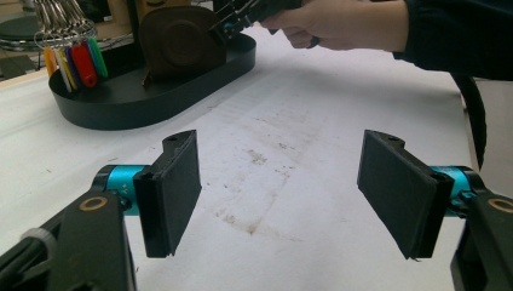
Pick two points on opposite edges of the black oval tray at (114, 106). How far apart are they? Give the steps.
Real size ≈ 24.6 cm
Edges: (59, 107), (251, 68)
Apparent size = √((251 − 59)² + (107 − 68)²) = 196 px
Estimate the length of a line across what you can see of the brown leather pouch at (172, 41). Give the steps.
Real size ≈ 8.5 cm
Edges: (142, 46), (210, 37)
Apparent size = √((210 − 142)² + (46 − 37)²) = 69 px
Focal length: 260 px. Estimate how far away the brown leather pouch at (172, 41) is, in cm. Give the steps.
Distance = focal length × real size / apparent size = 260 × 8.5 / 69 = 32.0 cm
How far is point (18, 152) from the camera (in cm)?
22.7
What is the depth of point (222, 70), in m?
0.332
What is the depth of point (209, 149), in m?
0.242
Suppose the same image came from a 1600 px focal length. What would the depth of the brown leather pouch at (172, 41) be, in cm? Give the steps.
Distance = focal length × real size / apparent size = 1600 × 8.5 / 69 = 197.1 cm
